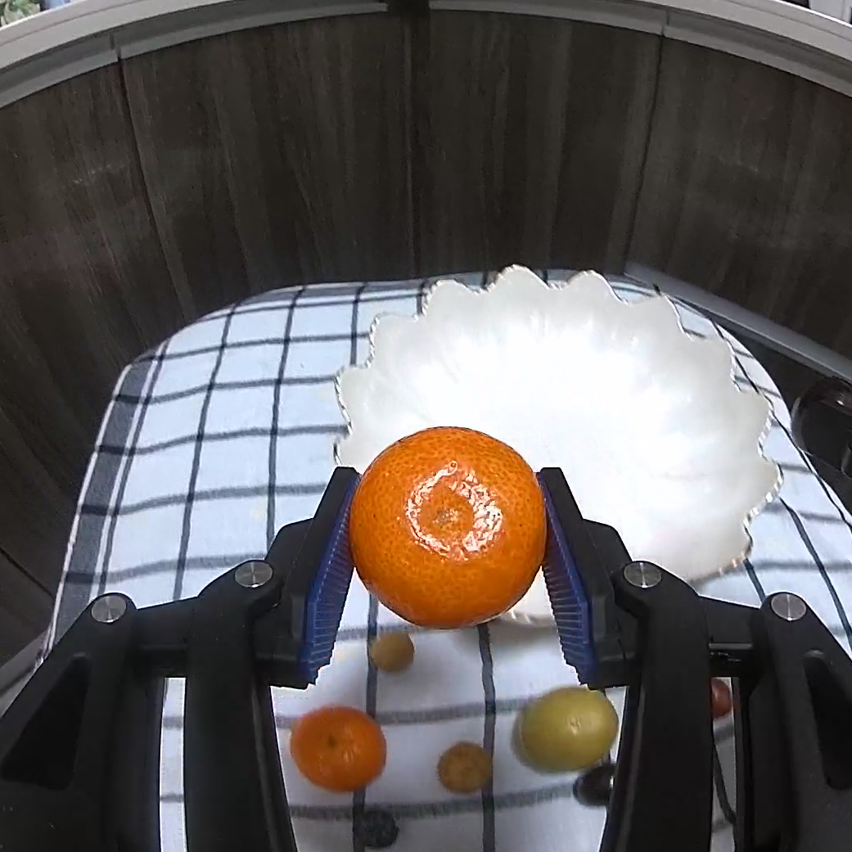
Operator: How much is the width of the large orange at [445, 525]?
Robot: 1.6 inches
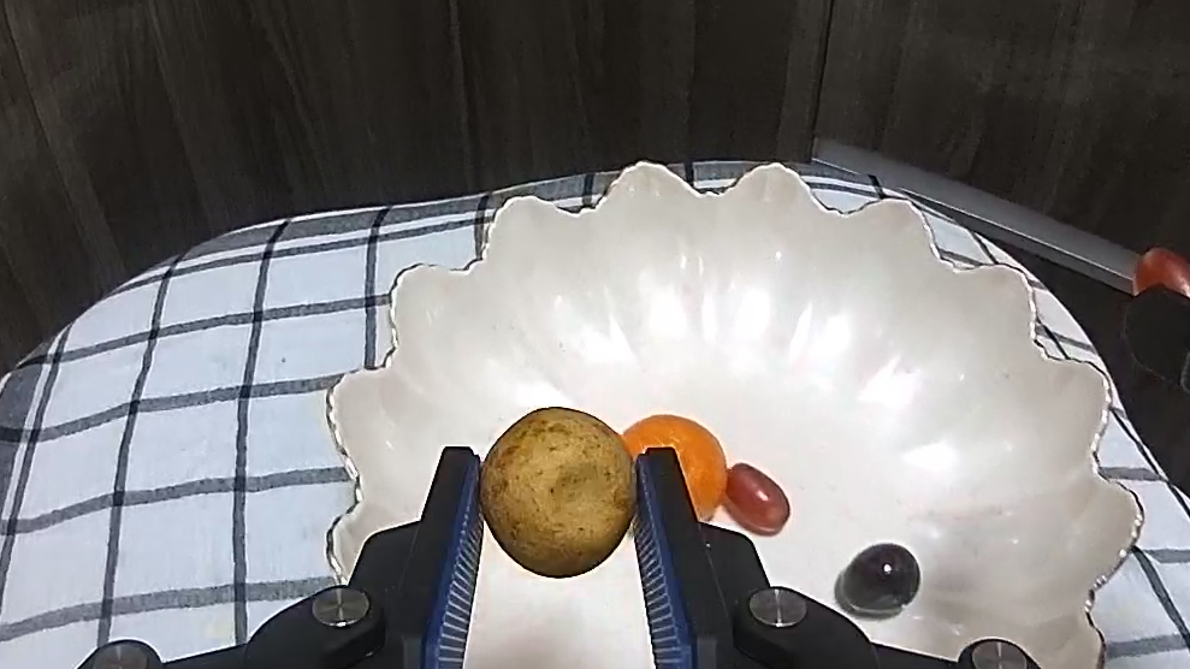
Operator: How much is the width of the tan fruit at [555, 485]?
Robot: 0.9 inches
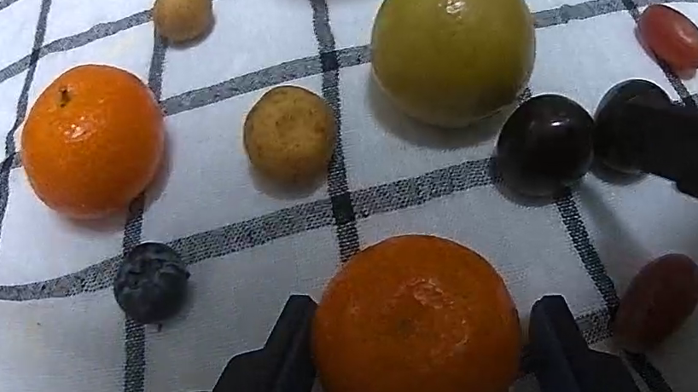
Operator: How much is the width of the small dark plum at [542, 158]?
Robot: 1.0 inches
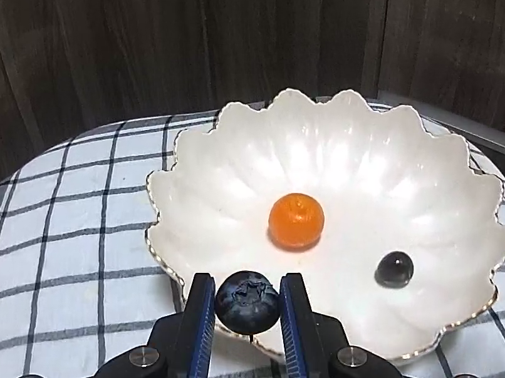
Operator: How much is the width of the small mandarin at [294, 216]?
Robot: 1.7 inches
